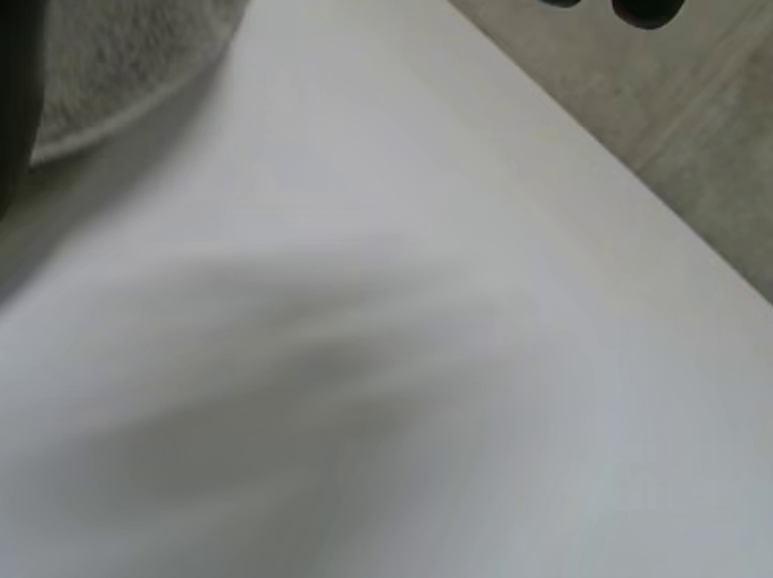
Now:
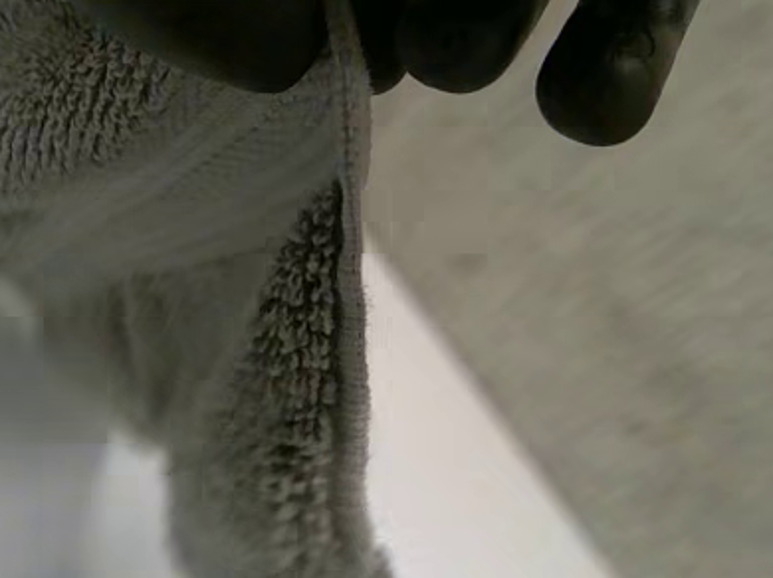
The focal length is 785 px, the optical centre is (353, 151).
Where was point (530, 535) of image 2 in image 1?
out of view
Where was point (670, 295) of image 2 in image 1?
out of view
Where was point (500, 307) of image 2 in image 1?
out of view
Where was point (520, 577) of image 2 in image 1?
out of view
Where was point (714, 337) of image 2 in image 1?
out of view
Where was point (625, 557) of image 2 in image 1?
out of view
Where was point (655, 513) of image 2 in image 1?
out of view
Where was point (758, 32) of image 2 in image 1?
out of view
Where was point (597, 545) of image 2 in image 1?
out of view
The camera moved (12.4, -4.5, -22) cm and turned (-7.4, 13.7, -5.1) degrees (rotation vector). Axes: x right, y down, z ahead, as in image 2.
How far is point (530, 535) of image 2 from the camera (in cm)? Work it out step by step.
Match in image 1: out of view, so can't triangulate
Estimated depth ≈ 65.3 cm
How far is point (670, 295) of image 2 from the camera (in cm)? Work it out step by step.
Match in image 1: out of view, so can't triangulate
Estimated depth ≈ 66.2 cm
